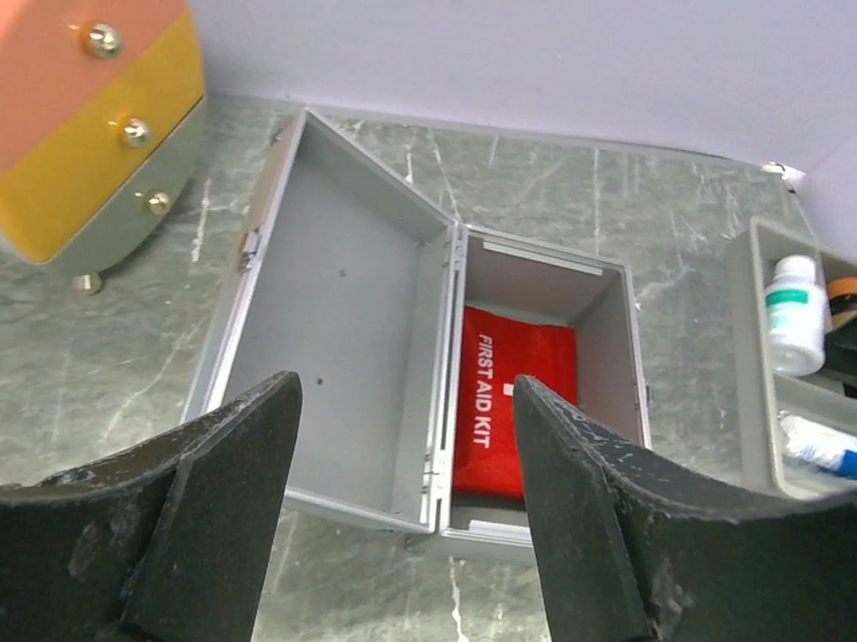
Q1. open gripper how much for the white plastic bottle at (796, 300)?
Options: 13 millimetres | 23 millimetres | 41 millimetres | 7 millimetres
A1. 41 millimetres

